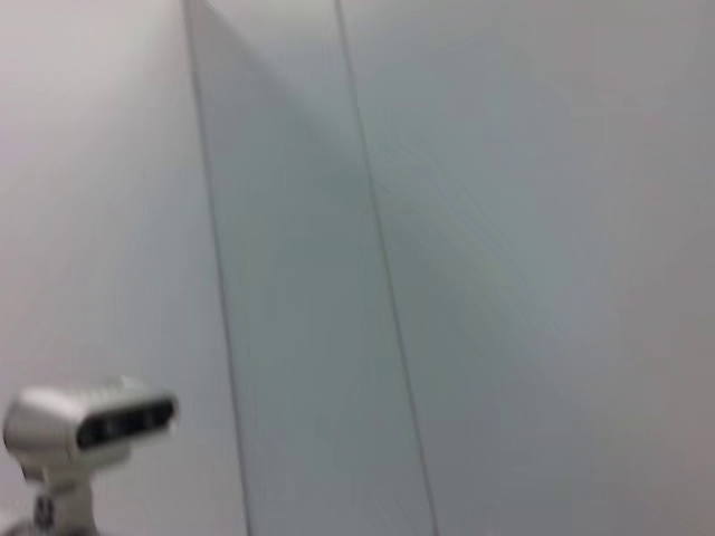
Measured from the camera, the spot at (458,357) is 0.678 metres away.
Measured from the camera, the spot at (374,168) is 0.788 metres away.
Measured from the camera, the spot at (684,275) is 0.514 metres away.
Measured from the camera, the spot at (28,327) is 0.886 metres away.
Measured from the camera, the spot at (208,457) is 0.984 metres away.
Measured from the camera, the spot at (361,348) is 0.796 metres away.
